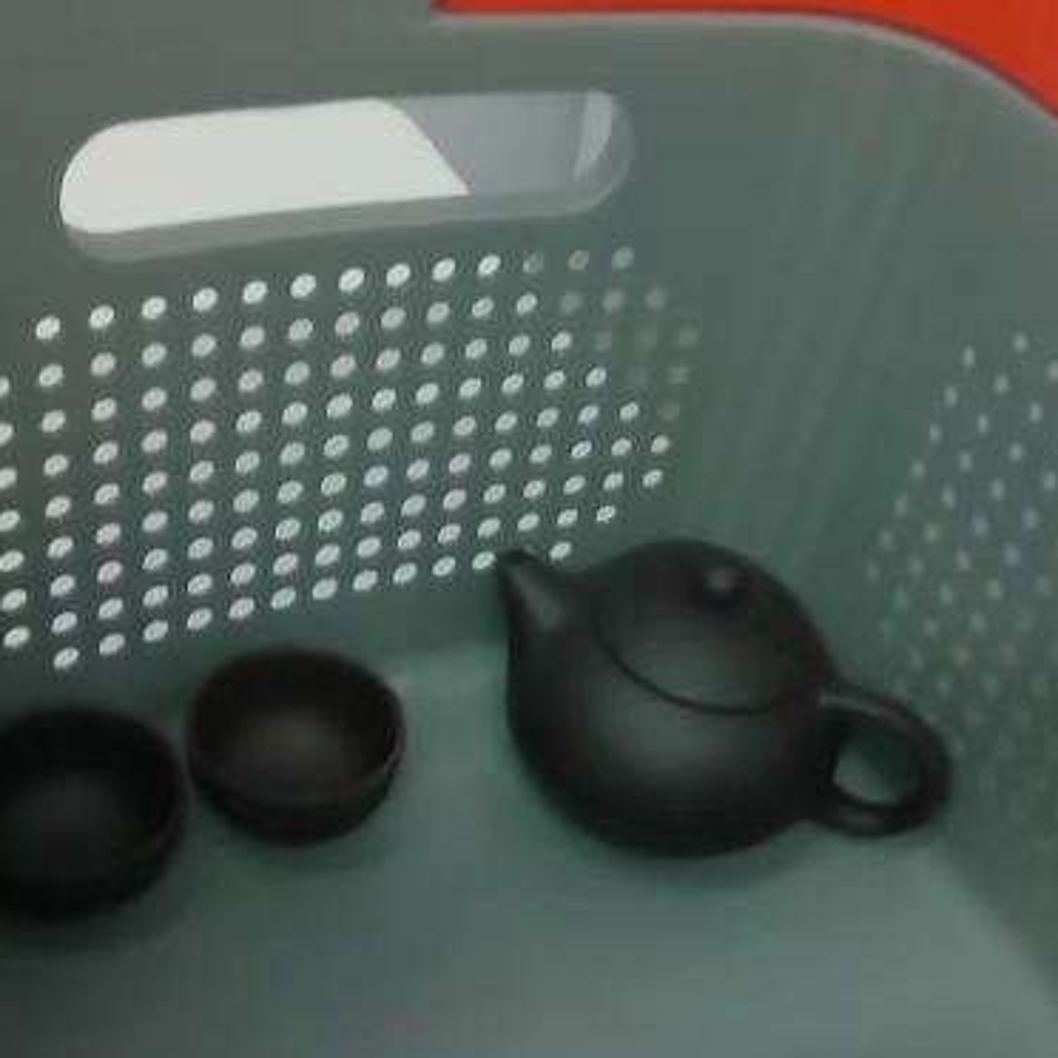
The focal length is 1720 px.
Teleop here, how wide is the dark teapot so I can set the jaws, in meters? Reply in plain English. Maybe 0.081 metres.
How much jaw opening does the small dark dish @ <297, 735> require, in meters? Reply in plain English. About 0.047 metres.
